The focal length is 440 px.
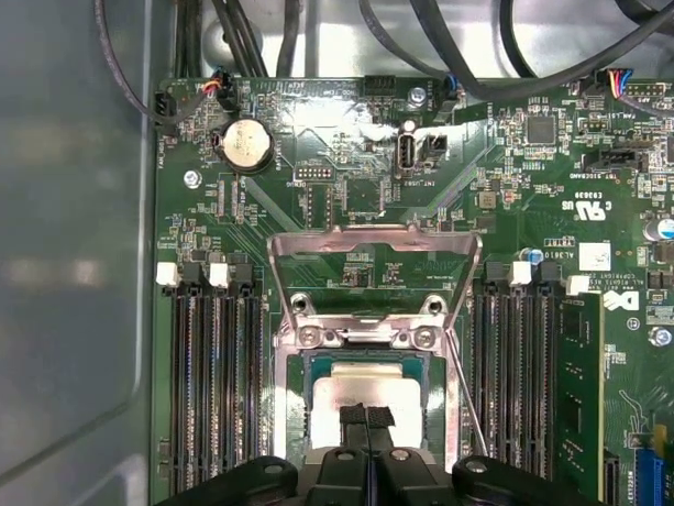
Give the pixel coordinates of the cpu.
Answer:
(364, 386)

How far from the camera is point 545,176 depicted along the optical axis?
18.1 centimetres

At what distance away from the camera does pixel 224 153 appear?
7.15 inches

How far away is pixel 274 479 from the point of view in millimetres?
103

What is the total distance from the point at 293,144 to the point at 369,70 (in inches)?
2.03

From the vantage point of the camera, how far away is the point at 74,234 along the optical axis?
0.450 ft

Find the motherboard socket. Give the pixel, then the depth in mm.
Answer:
(296, 369), 180 mm

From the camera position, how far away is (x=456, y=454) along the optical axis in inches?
6.97

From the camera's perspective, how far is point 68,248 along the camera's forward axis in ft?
0.442

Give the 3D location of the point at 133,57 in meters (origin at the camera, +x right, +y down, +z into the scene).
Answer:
(-0.080, -0.077, 0.172)

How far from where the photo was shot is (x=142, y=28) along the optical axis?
17.9cm

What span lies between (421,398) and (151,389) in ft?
0.372

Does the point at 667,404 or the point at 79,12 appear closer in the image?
the point at 79,12

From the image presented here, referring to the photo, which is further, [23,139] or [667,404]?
[667,404]

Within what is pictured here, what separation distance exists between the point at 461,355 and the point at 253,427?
0.300ft

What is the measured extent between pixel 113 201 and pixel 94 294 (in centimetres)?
3.5

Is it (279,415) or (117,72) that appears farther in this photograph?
(279,415)

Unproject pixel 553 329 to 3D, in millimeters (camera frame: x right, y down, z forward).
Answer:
(88, 31, 173)

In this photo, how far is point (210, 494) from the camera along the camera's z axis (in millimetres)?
94
